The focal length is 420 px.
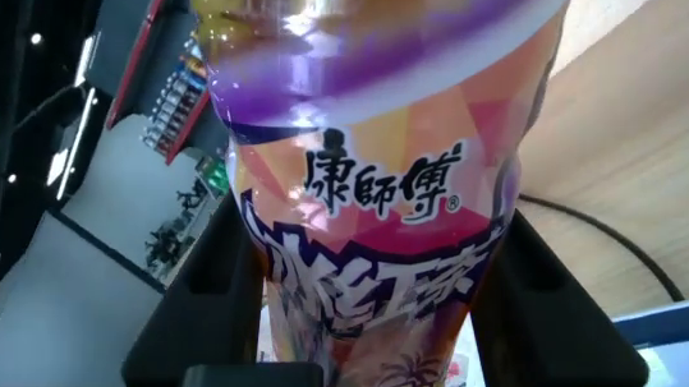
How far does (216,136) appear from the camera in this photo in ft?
7.31

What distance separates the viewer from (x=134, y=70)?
6.483ft

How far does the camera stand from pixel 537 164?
1.318 ft

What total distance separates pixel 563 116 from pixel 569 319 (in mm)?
379

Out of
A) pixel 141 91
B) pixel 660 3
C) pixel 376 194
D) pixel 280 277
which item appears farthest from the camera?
pixel 141 91

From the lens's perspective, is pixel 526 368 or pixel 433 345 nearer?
pixel 526 368

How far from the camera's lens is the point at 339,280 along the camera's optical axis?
0.263 feet

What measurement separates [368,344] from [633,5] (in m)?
0.44

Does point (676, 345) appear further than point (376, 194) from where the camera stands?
Yes

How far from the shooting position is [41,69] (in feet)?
11.03

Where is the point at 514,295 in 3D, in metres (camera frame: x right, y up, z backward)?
(0.032, -0.019, -0.082)

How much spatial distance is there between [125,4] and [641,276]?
218.6cm

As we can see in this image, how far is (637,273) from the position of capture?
0.28 metres

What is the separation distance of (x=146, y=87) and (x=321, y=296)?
231.2 cm

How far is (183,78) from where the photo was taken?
1.97 meters

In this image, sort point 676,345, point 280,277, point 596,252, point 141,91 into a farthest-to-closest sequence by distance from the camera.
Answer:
point 141,91
point 596,252
point 676,345
point 280,277

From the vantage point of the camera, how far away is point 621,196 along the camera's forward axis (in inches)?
12.29

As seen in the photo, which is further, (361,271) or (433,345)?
(433,345)

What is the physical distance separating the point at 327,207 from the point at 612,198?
319 mm

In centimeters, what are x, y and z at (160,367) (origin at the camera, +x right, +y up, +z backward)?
(-3.0, -2.8, -6.7)

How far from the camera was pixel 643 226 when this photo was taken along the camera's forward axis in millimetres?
288

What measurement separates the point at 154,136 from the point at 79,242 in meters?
1.76

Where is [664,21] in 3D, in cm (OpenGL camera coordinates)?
(27.0, 14.6, -36.1)
